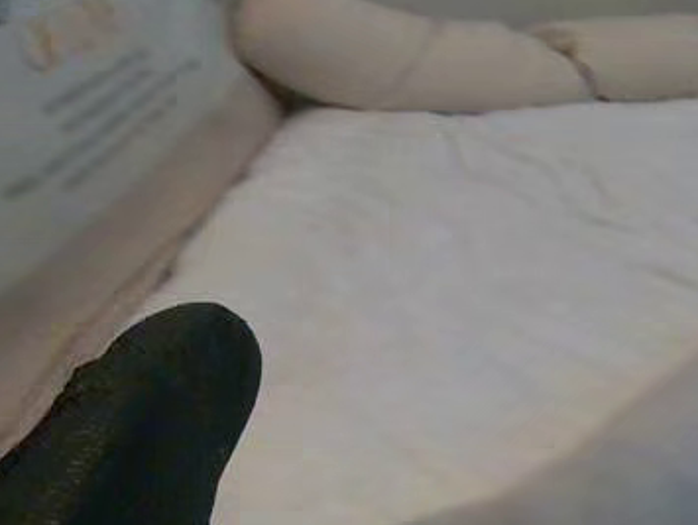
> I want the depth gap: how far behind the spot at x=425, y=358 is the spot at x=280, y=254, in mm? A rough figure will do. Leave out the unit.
176
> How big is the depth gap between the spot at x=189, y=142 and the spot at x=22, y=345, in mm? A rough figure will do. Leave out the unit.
308
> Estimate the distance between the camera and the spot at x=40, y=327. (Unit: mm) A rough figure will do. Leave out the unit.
613
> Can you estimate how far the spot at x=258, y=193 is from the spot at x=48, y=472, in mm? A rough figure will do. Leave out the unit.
842
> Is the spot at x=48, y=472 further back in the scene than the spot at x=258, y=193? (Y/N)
N
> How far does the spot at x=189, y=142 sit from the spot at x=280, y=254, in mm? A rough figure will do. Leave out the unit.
213
